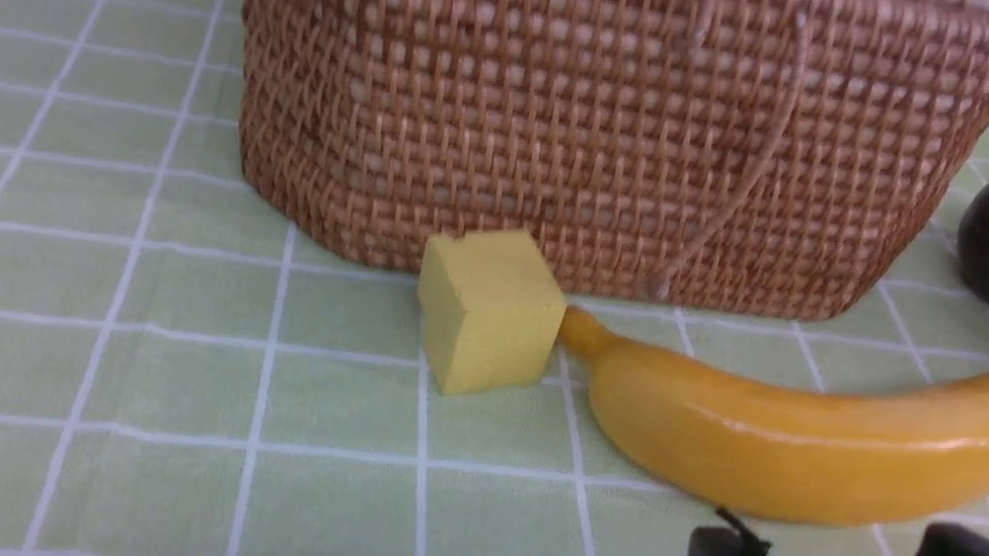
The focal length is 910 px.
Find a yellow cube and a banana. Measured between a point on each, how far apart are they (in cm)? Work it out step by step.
Yellow cube: at (490, 310), depth ≈ 26.1 cm
Banana: at (825, 446), depth ≈ 25.2 cm
Offset across the image ≈ 9.9 cm
Depth offset = 26.1 - 25.2 = 0.9 cm
Distance = √(offset across the image² + depth offset²) = √(9.9² + 0.9²) = 9.9 cm
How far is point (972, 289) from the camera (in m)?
0.387
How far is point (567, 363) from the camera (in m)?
0.311
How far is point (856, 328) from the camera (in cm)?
36.6
